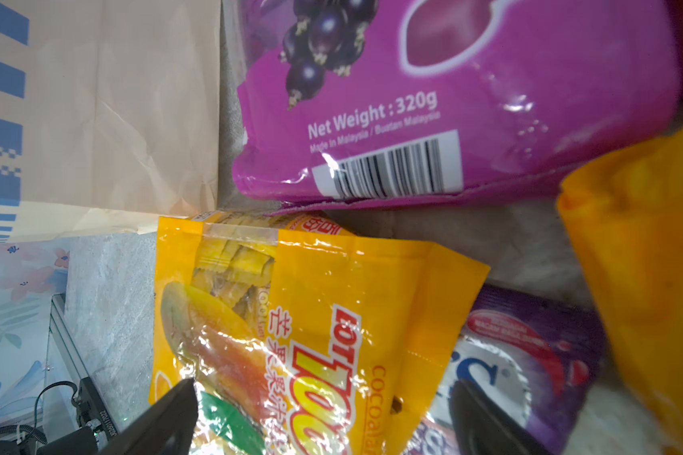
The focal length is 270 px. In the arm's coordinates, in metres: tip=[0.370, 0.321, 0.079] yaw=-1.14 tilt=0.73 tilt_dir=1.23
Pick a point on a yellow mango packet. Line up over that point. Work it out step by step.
Yellow mango packet: at (314, 317)
Spot straight below the gripper: (341, 385)
Error right in the image ≈ -0.011 m
Error up in the image ≈ 0.023 m
Image right, in the arm's axes = (cos(yaw), sin(yaw)) = (cos(-1.14), sin(-1.14)) = (0.418, -0.909)
Image up, in the arm's axes = (-sin(yaw), cos(yaw)) = (0.909, 0.418)
Move = error right × image right + error up × image up = -0.011 × (0.418, -0.909) + 0.023 × (0.909, 0.418) = (0.016, 0.020) m
Goal = tip + move = (0.370, 0.321) + (0.016, 0.020) = (0.386, 0.341) m
Length of the move = √(0.016² + 0.020²) = 0.026 m
Lined up already (within 0.02 m)? 0.026 ≥ 0.02, so no
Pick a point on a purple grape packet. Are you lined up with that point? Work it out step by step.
Purple grape packet: at (452, 95)
Spot straight below the gripper: (341, 385)
Error right in the image ≈ 0.040 m
Error up in the image ≈ 0.089 m
Image right, in the arm's axes = (cos(yaw), sin(yaw)) = (cos(-1.14), sin(-1.14)) = (0.418, -0.909)
Image up, in the arm's axes = (-sin(yaw), cos(yaw)) = (0.909, 0.418)
Move = error right × image right + error up × image up = 0.040 × (0.418, -0.909) + 0.089 × (0.909, 0.418) = (0.098, 0.001) m
Goal = tip + move = (0.370, 0.321) + (0.098, 0.001) = (0.468, 0.322) m
Length of the move = √(0.098² + 0.001²) = 0.098 m
Lined up (within 0.02 m)? 0.098 ≥ 0.02, so no
